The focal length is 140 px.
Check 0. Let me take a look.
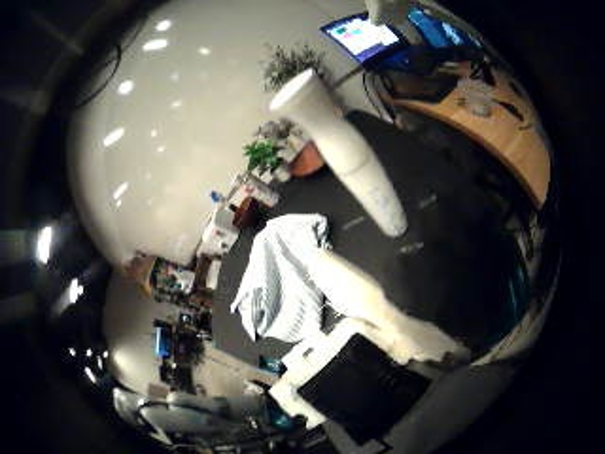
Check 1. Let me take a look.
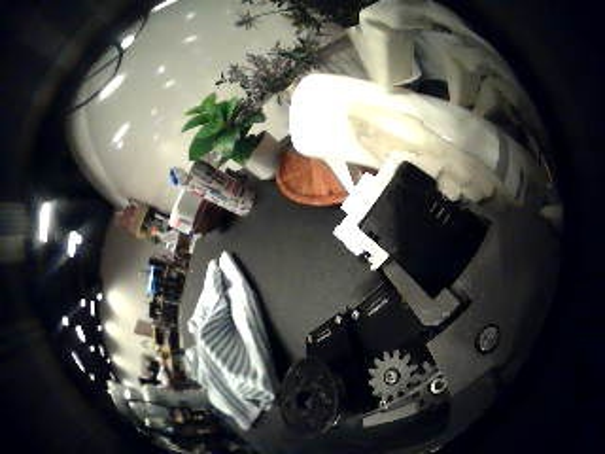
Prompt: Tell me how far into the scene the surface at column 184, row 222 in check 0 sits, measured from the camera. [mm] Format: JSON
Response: {"estimate_mm": 1129}

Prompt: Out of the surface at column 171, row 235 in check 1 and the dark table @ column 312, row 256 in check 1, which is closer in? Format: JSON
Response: {"estimate": "dark table @ column 312, row 256 in check 1"}

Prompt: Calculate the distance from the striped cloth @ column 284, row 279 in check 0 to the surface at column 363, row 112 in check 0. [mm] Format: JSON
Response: {"estimate_mm": 699}

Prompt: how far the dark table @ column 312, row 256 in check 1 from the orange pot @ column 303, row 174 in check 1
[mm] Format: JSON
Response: {"estimate_mm": 119}

